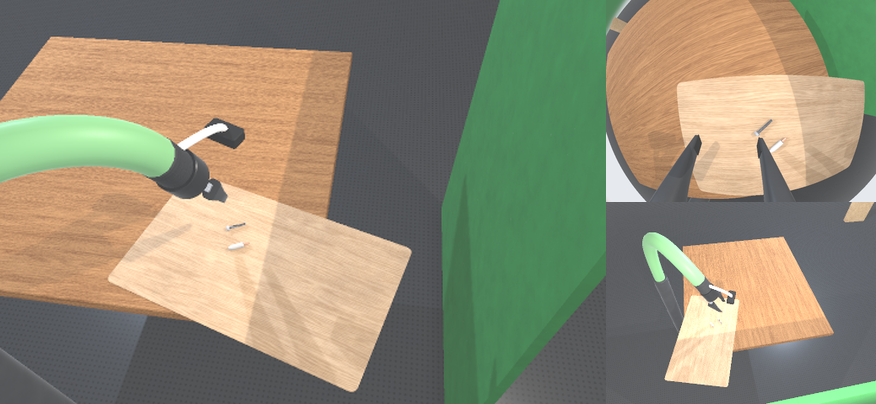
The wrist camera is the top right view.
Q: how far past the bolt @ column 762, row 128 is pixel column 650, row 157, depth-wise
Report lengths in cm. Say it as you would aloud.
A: Four centimetres.
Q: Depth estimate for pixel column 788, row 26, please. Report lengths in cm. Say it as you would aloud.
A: Seventeen centimetres.
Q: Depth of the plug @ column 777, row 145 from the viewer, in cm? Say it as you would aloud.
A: Eighteen centimetres.
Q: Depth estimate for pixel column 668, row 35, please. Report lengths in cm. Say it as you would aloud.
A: Eighteen centimetres.
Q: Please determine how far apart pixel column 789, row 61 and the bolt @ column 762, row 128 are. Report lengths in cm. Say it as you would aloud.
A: Thirteen centimetres.
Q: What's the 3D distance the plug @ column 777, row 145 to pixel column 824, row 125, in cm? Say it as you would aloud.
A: Twelve centimetres.
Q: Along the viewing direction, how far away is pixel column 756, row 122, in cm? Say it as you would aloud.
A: Nineteen centimetres.
